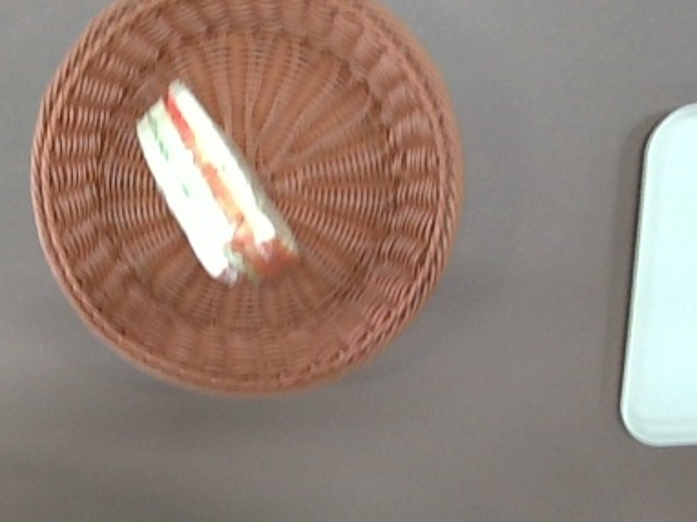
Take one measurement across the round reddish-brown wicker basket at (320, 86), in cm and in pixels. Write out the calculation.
Real span ~ 29.4 cm
Edge pixels: (32, 197), (461, 154)
Span in pixels = sqrt((461 - 32)**2 + (197 - 154)**2) = 431 px
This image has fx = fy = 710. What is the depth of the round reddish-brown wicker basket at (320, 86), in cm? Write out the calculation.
Distance = focal length * real span / span in pixels = 710 * 29.4 / 431 = 48.4 cm
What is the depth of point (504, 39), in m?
0.510
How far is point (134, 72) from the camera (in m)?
0.490
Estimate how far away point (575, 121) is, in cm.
52.3
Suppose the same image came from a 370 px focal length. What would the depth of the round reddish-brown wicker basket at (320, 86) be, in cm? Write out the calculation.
Distance = focal length * real span / span in pixels = 370 * 29.4 / 431 = 25.2 cm
